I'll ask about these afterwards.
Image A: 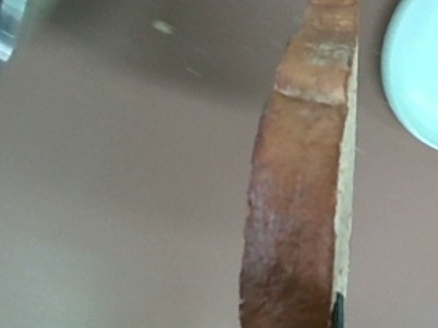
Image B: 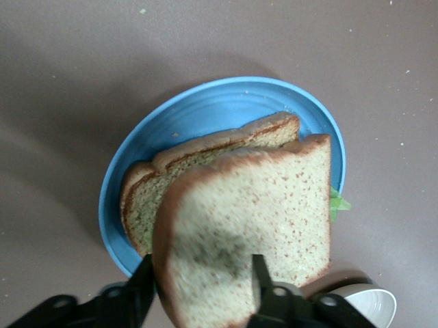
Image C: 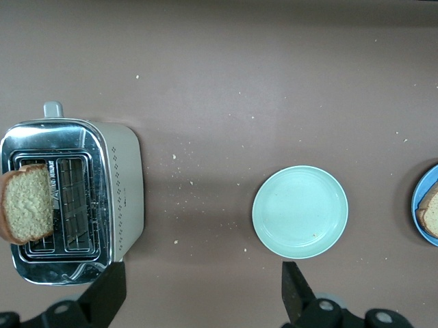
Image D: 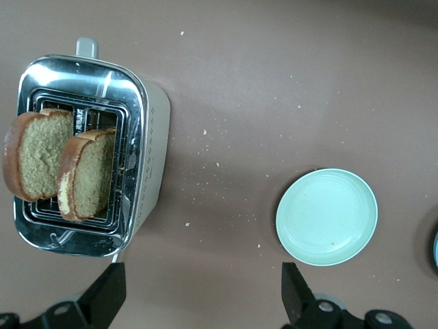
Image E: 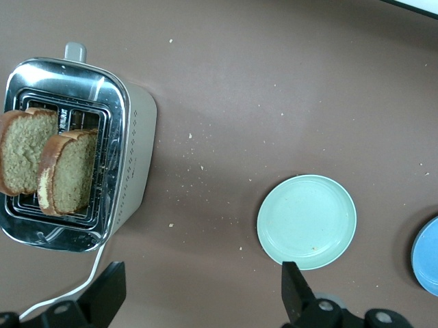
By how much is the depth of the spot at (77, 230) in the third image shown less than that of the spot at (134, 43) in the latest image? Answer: 0.082 m
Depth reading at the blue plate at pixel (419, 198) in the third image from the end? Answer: 0.555 m
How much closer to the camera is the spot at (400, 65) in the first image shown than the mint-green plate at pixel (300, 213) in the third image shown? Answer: 0.075 m
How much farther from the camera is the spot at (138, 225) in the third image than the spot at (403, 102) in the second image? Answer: 0.265 m
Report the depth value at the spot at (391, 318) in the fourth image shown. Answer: 0.092 m
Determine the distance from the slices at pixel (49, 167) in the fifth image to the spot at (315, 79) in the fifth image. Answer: 0.455 m
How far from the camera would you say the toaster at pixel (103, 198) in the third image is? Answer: 0.379 m
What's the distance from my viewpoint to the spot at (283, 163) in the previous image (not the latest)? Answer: 0.511 m
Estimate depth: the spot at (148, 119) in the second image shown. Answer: 0.160 m
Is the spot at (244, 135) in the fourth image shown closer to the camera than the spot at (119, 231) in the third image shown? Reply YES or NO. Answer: NO
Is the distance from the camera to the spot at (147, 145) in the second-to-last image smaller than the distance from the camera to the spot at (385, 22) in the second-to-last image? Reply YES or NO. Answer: YES
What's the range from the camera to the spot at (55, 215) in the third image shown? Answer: 0.380 m
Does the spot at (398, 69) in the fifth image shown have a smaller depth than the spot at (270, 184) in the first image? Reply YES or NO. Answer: NO
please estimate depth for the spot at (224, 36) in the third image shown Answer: 0.525 m
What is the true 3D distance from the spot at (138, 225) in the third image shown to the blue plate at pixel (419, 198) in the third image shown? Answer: 0.582 m
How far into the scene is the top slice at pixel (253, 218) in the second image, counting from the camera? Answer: 0.160 m
